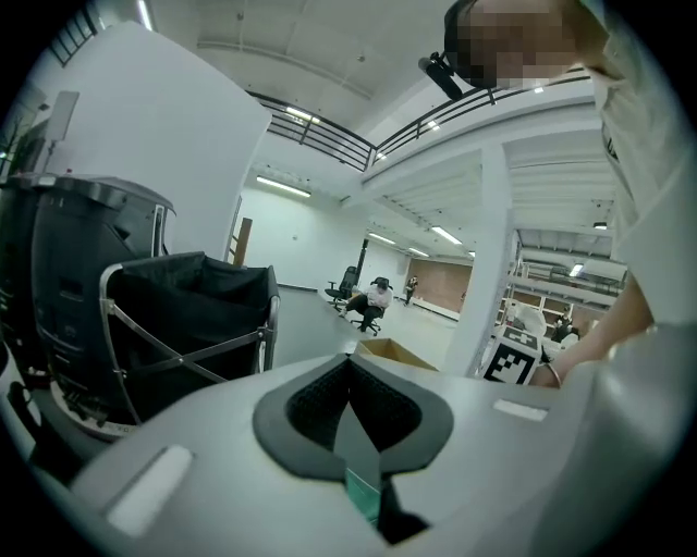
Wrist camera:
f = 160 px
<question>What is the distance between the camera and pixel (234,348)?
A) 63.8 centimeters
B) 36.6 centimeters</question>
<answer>B</answer>
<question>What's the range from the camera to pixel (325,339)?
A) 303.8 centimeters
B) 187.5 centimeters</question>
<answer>B</answer>
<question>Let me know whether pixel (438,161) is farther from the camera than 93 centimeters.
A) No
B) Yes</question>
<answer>B</answer>
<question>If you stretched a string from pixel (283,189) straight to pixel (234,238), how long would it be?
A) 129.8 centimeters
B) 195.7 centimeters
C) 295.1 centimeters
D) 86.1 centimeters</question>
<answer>B</answer>
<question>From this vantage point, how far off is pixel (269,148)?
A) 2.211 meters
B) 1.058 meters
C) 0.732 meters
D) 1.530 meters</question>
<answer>A</answer>
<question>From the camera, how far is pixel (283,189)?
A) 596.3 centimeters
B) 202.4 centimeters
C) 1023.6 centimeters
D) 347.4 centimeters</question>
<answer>D</answer>
